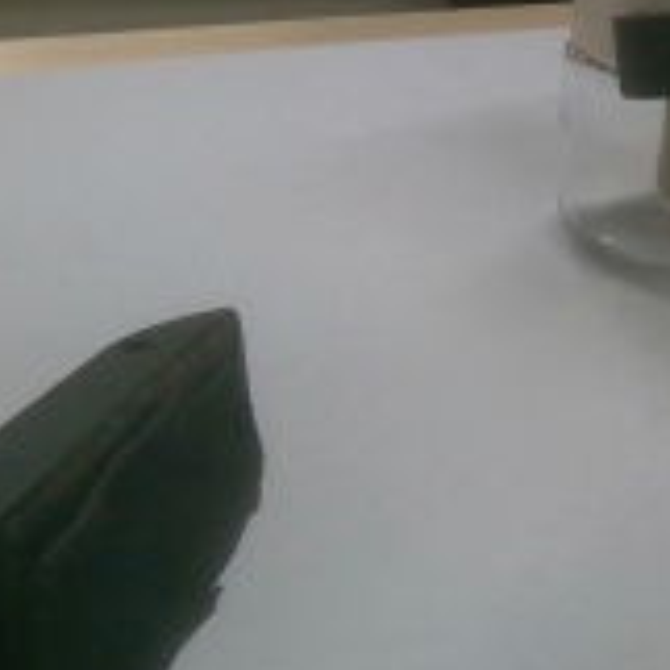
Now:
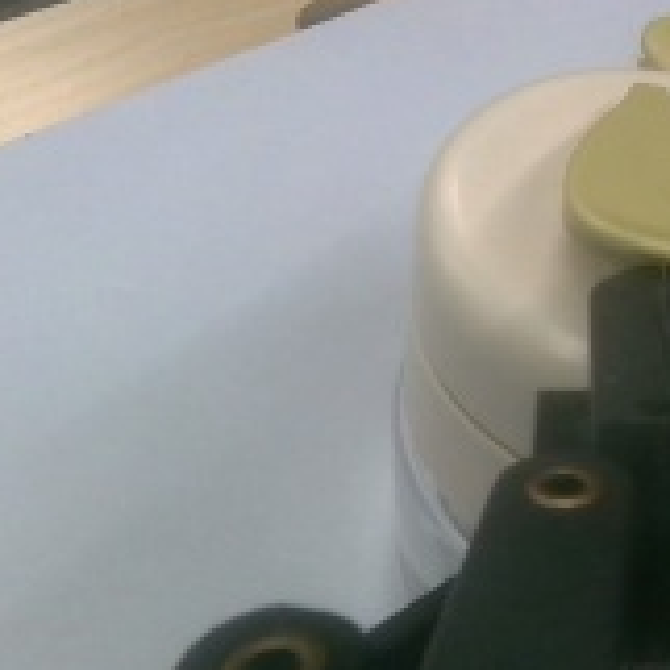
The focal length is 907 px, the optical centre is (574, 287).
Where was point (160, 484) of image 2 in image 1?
[407, 178]
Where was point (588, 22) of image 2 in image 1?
out of view
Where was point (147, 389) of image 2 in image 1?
[397, 145]
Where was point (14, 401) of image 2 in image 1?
[317, 137]
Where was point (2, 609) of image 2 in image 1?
[318, 203]
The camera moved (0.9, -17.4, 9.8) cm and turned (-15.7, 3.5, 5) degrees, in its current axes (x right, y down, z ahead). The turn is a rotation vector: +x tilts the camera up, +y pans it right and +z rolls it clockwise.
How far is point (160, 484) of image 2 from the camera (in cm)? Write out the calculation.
In image 1: (407, 178)
Lens distortion: small
Without the rotation = (407, 178) rotated by (15.7, -3.5, -5) degrees = (313, -73)
Shift in y = -73 - 484 = -557 px
Pixels from centre = -73 - 287 = -360 px
Depth = (focal length · move down - pixels from centre · move ahead) / shift = (907 · (-17.4) - (-360) · 9.8) / (-557) = (-15781.8 - (-3528)) / (-557) = -12253.8 / (-557) = 22.0 cm
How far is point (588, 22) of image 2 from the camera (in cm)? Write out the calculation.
In image 1: out of view, so can't triangulate
Depth ≈ 39.7 cm
